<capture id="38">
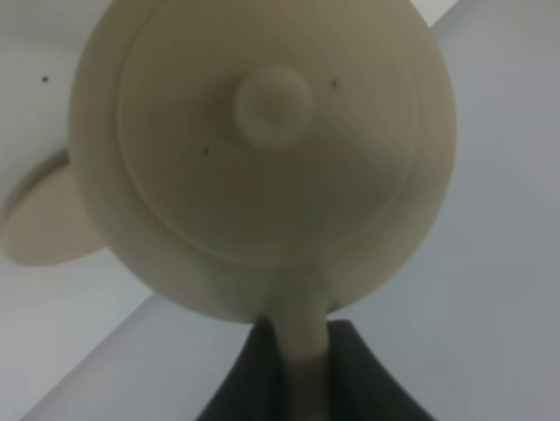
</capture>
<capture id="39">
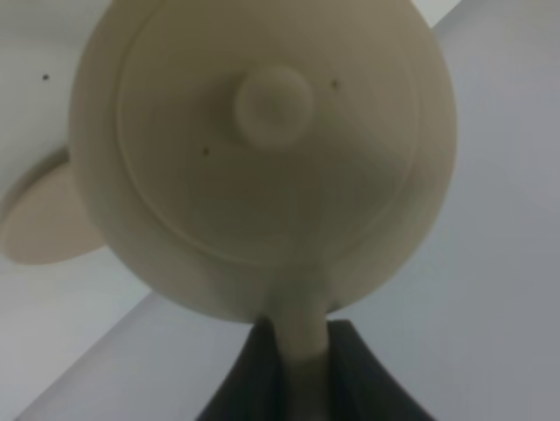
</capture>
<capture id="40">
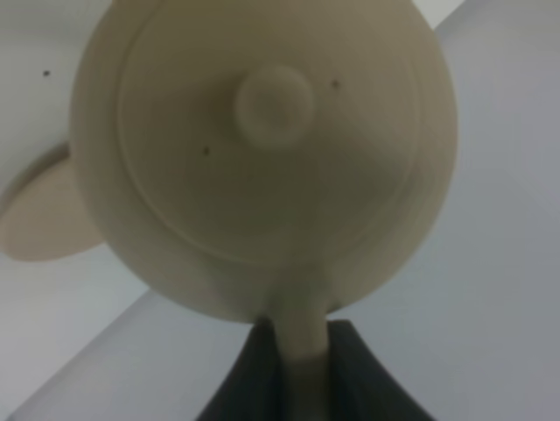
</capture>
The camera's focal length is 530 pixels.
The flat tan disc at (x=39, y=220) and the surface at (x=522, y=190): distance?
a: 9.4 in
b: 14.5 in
b

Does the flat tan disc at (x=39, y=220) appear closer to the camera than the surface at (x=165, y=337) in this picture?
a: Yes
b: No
a

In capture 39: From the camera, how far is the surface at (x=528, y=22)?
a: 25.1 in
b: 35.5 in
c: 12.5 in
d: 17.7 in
d

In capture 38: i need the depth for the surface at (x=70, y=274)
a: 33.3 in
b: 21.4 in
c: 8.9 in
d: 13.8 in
d

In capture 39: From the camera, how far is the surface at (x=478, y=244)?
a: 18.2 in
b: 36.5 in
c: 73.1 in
a

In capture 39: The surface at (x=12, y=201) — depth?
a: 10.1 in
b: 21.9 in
a

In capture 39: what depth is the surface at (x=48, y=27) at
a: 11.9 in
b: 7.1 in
b

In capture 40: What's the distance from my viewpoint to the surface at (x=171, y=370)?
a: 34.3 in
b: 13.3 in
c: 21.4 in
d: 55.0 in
c

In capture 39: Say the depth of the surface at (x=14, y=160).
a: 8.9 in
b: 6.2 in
a

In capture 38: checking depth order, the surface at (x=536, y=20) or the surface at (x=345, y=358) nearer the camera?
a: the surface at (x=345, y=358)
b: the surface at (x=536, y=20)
a

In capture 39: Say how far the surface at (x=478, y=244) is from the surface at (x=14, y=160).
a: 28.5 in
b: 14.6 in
b

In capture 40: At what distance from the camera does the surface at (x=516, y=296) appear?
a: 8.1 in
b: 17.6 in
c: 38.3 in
b

